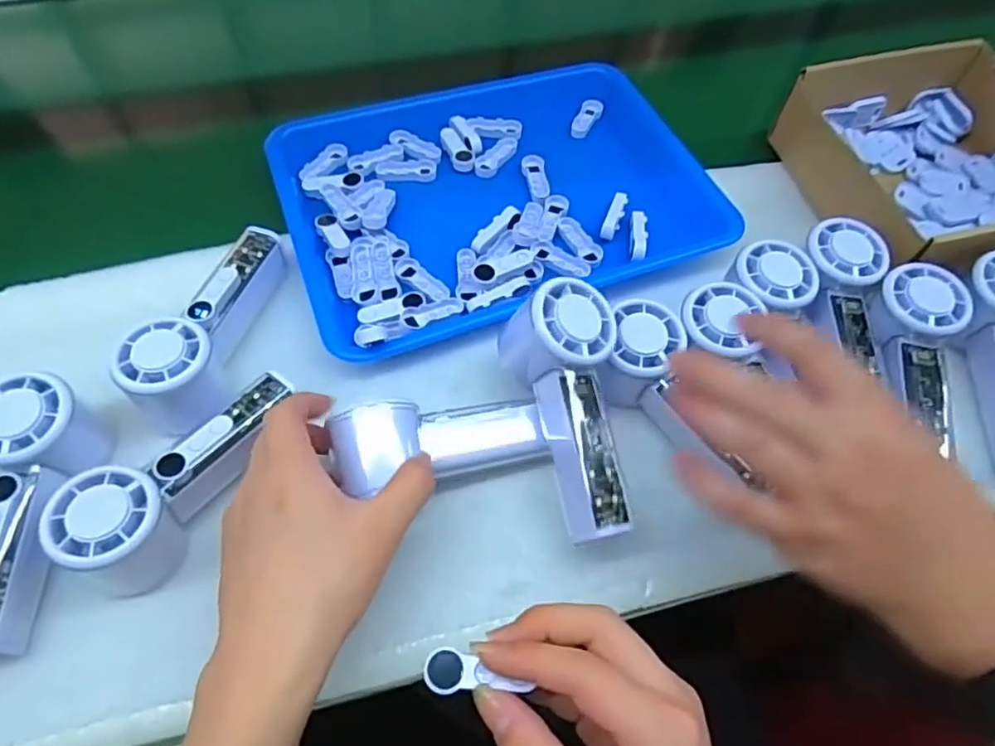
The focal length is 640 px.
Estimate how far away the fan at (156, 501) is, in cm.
38.3
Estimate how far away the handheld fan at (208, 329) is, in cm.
44.0
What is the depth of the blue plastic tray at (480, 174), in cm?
54.2
